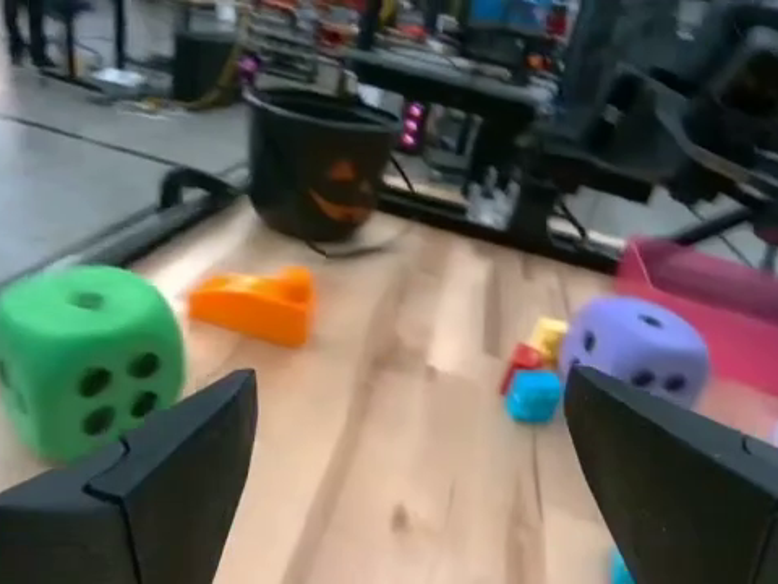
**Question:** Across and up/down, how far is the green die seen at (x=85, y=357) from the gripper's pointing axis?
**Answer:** left: 146 millimeters / down: 57 millimeters

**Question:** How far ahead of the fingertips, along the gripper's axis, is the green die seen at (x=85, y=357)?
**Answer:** 127 millimeters

